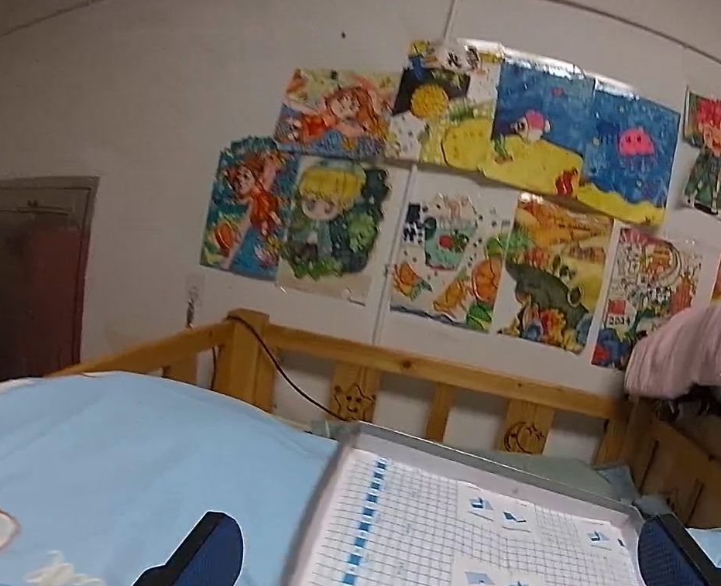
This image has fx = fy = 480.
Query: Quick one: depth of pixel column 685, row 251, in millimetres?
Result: about 1055 millimetres
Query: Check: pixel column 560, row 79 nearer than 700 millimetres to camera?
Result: no
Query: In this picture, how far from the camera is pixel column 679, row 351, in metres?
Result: about 0.817 metres
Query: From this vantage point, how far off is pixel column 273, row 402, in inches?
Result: about 49.9 inches
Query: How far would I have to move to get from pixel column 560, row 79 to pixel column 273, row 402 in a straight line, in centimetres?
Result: about 116.1 centimetres
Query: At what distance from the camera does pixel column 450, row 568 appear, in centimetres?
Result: about 35.8 centimetres
